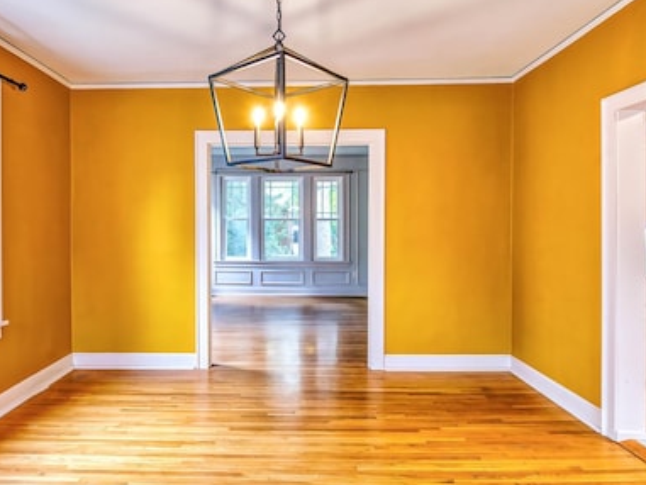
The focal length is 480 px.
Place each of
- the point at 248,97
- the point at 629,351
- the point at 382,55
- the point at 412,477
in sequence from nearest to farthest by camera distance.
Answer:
the point at 412,477 → the point at 629,351 → the point at 382,55 → the point at 248,97

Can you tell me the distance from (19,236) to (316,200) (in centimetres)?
610

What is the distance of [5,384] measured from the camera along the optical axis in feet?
10.6

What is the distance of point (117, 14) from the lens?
9.13ft

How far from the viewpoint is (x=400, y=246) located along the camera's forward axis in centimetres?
444

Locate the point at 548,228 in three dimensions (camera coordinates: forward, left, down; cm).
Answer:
(383, -170, -12)

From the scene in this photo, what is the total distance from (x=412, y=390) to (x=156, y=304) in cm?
236

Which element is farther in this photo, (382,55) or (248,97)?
(248,97)

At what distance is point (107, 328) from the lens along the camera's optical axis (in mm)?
4283

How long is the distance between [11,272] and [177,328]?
1505mm

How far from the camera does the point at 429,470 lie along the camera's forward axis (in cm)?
268

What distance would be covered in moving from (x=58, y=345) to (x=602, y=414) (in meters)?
4.14

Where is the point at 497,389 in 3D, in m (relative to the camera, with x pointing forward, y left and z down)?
(4.03, -1.38, 1.18)

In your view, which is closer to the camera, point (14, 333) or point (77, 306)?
point (14, 333)

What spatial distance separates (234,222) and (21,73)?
18.8ft

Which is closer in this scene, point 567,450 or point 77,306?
point 567,450

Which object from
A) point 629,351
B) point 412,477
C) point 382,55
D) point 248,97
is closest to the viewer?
point 412,477

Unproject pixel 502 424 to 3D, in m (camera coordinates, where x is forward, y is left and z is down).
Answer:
(3.34, -1.18, 1.21)

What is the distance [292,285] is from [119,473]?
262 inches

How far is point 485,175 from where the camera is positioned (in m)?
4.44

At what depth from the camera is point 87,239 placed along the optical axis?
13.9ft

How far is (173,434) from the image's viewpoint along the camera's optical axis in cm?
299

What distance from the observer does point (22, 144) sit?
3.41m
